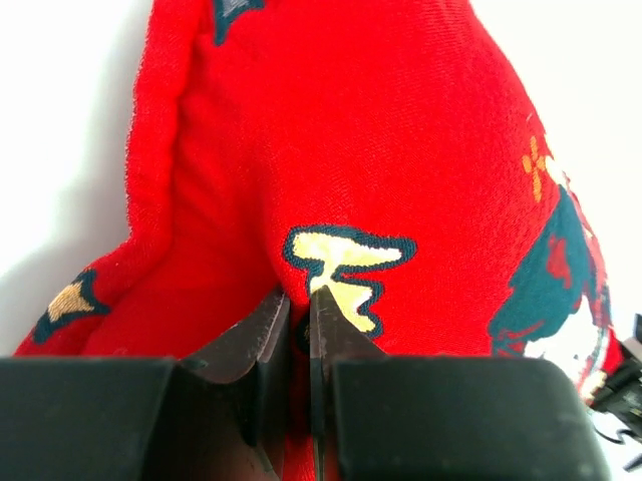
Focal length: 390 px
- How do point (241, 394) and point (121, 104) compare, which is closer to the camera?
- point (241, 394)
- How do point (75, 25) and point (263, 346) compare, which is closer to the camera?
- point (263, 346)
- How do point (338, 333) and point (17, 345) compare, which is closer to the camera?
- point (338, 333)
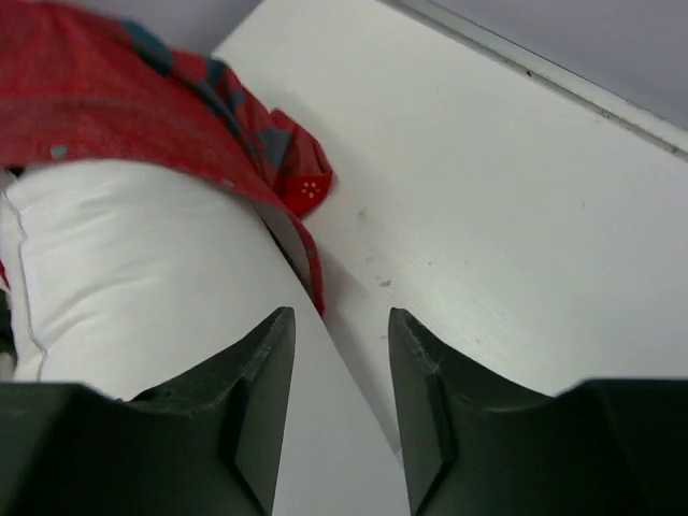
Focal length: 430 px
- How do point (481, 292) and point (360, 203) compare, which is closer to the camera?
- point (481, 292)
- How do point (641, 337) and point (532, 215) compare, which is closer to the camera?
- point (641, 337)
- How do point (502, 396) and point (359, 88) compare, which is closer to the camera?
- point (502, 396)
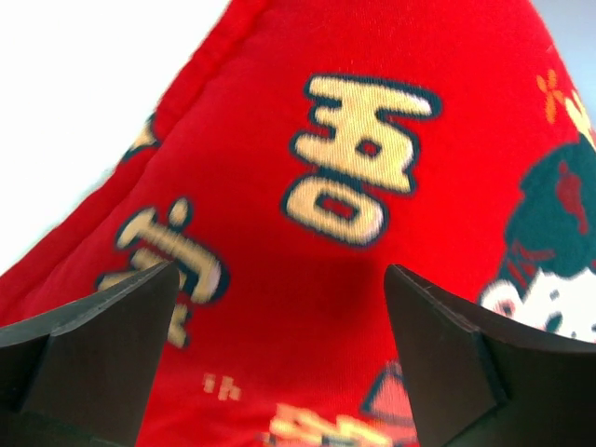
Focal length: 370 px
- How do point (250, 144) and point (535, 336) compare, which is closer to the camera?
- point (535, 336)
